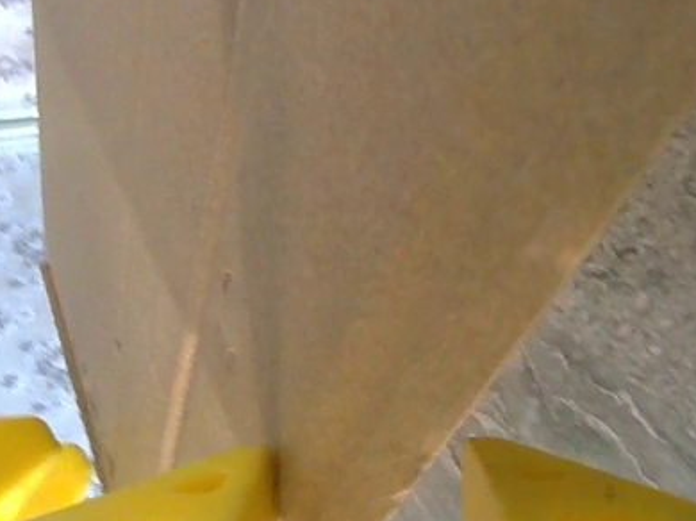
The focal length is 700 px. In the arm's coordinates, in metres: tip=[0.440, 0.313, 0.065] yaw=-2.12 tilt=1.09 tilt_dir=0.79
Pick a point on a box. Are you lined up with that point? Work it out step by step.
Box: at (414, 106)
Where the gripper would land if lowered vertically: (398, 467)
Offset right in the picture ≈ -0.001 m
Offset up in the picture ≈ 0.048 m
Picture right, in the arm's axes = (cos(yaw), sin(yaw)) = (cos(-2.12), sin(-2.12)) = (-0.522, -0.853)
Picture up, in the arm's axes = (-sin(yaw), cos(yaw)) = (0.853, -0.522)
Move = offset right × picture right + offset up × picture up = -0.001 × (-0.522, -0.853) + 0.048 × (0.853, -0.522) = (0.041, -0.024) m
Goal = tip + move = (0.440, 0.313) + (0.041, -0.024) = (0.481, 0.289) m
Distance to move = √(0.041² + (-0.024)²) = 0.048 m
Lined up (within 0.02 m)? 0.048 ≥ 0.02, so no
